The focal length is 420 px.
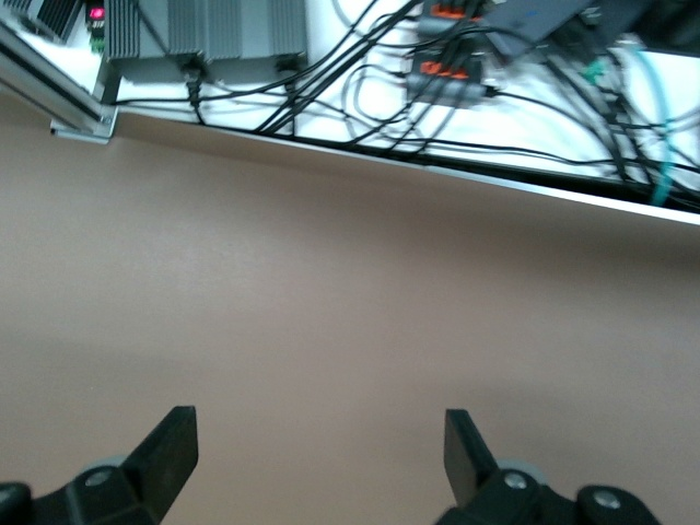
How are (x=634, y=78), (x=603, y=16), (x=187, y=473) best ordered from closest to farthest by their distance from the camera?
(x=187, y=473) → (x=603, y=16) → (x=634, y=78)

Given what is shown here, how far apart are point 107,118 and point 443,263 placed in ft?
1.484

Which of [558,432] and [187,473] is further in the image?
[558,432]

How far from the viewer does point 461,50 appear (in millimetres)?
496

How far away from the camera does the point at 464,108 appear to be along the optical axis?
1.734 ft

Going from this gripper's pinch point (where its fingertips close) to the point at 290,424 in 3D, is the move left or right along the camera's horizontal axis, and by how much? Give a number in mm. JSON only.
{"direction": "left", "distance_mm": 60}

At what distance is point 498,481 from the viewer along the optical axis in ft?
0.342

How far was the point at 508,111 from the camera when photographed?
0.528 m

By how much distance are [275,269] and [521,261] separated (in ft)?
0.960

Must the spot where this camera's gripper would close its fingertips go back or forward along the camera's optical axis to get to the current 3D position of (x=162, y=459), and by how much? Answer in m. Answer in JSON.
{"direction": "back", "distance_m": 0.042}

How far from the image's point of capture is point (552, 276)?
0.498 metres

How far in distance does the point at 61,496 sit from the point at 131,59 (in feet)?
1.699

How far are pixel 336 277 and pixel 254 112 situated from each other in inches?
9.19

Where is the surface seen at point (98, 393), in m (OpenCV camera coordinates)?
(-0.298, 0.151, 0.492)

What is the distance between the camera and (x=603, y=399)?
479 millimetres

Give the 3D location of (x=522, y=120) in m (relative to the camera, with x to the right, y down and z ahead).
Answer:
(0.212, -0.179, 0.526)

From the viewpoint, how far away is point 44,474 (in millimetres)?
483

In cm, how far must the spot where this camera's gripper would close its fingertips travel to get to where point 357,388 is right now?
33.3

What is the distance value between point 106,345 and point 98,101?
0.294 metres

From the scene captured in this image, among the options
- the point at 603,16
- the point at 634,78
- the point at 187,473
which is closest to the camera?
the point at 187,473

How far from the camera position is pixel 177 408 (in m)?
0.145

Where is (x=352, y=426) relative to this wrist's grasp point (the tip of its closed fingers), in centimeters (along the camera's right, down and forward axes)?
(1.1, 12.4, 31.6)

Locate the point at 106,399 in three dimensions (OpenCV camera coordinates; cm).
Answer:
(-28.8, 15.9, 49.1)

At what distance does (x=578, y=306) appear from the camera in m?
0.493

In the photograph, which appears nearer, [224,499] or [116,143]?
[224,499]

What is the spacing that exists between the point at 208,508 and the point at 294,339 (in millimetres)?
210

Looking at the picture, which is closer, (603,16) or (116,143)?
(603,16)
